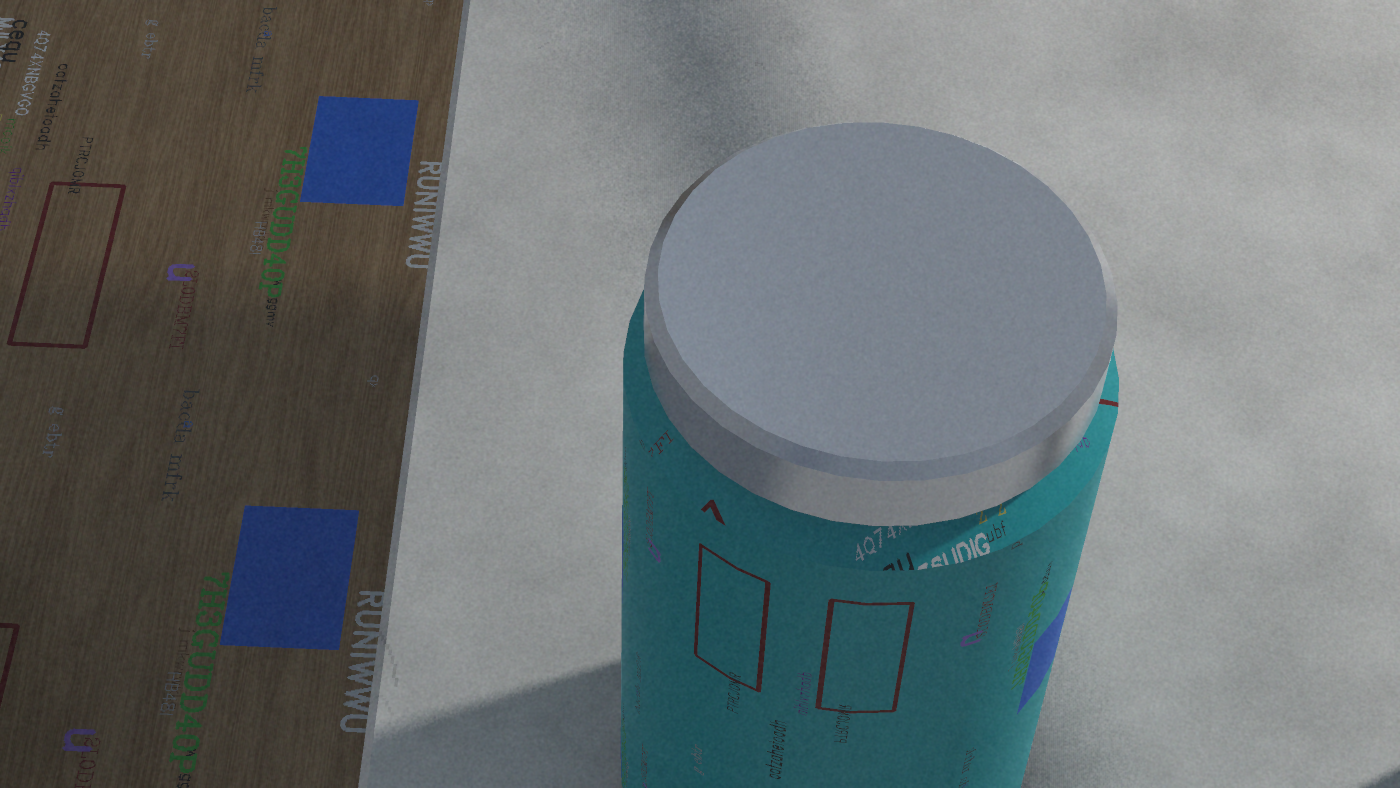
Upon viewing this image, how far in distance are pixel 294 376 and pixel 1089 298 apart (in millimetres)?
1100

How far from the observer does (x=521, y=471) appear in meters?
0.535

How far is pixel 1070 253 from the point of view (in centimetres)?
37.8

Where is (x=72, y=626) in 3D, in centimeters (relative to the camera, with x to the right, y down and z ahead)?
(-33.5, 12.4, 132.2)

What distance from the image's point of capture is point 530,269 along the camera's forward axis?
1.873 feet

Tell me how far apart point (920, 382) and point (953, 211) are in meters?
0.035

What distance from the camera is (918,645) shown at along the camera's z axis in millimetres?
382

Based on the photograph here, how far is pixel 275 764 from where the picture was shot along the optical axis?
4.178 feet

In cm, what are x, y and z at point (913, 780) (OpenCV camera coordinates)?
(3.6, 6.5, 41.6)

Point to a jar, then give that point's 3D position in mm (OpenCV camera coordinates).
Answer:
[857,464], at (22, 10, 352)

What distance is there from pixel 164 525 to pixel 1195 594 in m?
0.935

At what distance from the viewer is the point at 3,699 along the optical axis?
1.293m

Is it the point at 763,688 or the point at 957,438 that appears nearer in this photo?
the point at 957,438

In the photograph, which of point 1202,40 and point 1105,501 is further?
point 1202,40

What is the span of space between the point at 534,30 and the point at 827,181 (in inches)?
9.81

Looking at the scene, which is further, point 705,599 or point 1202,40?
point 1202,40

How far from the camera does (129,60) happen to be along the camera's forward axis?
1.590m

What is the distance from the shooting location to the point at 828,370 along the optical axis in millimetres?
362
